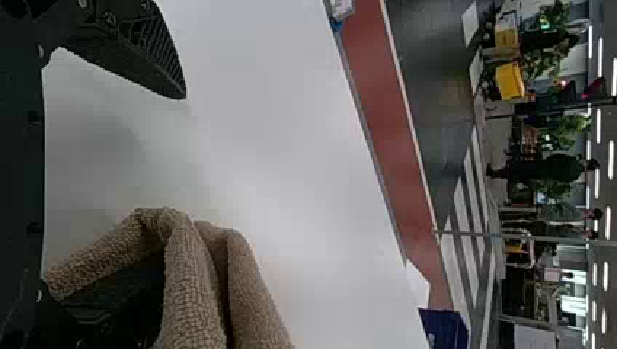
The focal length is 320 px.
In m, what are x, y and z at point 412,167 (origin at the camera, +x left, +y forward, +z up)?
(-0.957, 2.902, 0.048)

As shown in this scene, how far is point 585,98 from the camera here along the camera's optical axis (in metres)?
5.995

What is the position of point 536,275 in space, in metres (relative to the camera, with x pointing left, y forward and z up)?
(-5.100, 6.987, -2.300)

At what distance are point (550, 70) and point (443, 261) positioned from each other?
245.41 inches

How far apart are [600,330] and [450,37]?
6.586 meters

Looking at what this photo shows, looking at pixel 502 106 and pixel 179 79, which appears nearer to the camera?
pixel 179 79

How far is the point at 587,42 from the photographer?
7.119 metres

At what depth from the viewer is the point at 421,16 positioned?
3.372 metres

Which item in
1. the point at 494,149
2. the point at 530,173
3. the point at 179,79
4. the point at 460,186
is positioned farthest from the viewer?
the point at 494,149

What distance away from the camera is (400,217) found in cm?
294.5

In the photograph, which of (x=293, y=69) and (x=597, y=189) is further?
(x=597, y=189)

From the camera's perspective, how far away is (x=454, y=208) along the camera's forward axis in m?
4.047

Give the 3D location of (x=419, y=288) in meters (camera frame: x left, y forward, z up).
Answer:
(-0.824, 2.325, -0.858)

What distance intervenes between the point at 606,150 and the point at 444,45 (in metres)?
5.351

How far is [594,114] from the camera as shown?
6929mm

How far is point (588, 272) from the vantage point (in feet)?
21.738

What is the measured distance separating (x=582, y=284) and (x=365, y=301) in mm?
8712

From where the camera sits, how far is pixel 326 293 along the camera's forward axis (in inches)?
13.26

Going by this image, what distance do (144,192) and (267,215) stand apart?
0.106 meters

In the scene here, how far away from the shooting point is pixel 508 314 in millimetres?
6822

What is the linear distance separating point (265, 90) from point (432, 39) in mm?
3997

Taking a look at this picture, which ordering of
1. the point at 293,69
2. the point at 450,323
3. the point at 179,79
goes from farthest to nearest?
1. the point at 450,323
2. the point at 293,69
3. the point at 179,79

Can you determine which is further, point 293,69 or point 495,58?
point 495,58
